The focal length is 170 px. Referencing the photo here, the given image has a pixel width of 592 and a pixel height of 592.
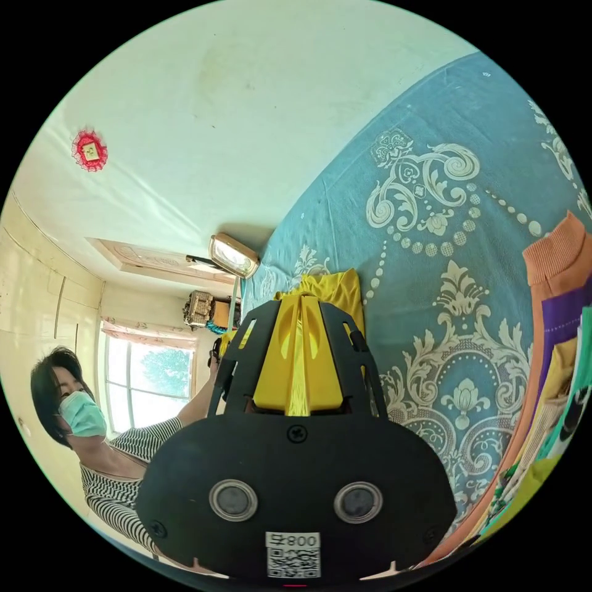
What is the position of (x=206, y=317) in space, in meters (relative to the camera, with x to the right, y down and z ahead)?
(-1.494, 0.268, 2.569)

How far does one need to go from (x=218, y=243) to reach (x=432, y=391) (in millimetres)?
1242

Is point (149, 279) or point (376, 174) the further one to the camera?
point (149, 279)

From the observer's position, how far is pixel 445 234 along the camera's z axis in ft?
0.61

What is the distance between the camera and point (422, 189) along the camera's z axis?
8.61 inches

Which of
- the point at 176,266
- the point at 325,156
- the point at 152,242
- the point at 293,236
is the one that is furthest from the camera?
the point at 176,266

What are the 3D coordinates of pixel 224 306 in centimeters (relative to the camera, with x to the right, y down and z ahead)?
(-131.6, 8.6, 292.7)

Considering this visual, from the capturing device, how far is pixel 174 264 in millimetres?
1834

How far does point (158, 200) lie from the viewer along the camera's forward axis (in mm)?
683

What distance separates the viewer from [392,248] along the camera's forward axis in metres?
0.28

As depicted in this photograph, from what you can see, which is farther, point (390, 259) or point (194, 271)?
point (194, 271)

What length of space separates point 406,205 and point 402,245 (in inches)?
3.21

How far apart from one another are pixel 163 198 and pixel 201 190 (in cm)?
26.6

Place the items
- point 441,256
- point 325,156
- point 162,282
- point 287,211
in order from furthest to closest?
1. point 162,282
2. point 287,211
3. point 325,156
4. point 441,256

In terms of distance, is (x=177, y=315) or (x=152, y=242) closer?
(x=152, y=242)

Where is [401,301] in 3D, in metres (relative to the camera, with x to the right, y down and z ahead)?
(0.165, 0.000, 0.250)

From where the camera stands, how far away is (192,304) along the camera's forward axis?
2508mm

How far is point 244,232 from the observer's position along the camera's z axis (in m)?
1.04

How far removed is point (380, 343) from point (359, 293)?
0.11m

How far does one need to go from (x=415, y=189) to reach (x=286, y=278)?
546 mm

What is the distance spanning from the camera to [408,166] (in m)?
0.24

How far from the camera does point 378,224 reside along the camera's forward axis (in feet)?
1.02

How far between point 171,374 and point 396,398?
14.087ft
